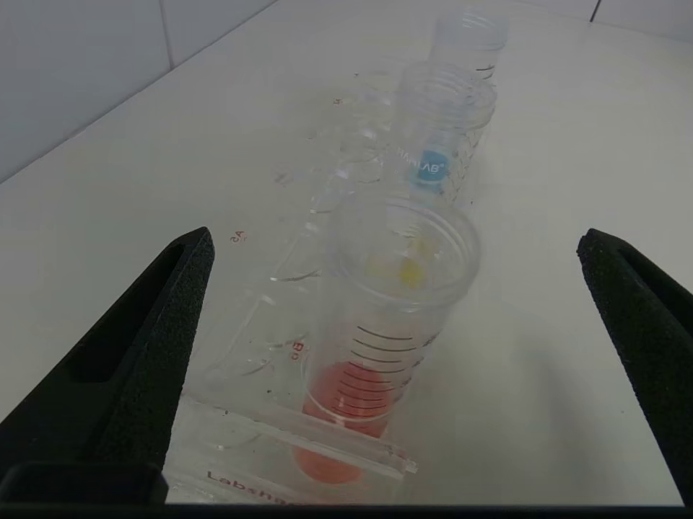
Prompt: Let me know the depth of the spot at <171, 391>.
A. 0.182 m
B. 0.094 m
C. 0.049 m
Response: B.

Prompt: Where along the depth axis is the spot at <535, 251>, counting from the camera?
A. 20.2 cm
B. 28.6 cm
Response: B.

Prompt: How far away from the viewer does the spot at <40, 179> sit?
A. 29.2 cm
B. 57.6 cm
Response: A.

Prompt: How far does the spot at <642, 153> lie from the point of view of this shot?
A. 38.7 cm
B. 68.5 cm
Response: A.

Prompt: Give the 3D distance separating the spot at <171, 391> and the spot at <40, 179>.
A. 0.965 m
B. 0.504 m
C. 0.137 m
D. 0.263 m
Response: D.

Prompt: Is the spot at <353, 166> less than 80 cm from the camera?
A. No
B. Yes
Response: B.

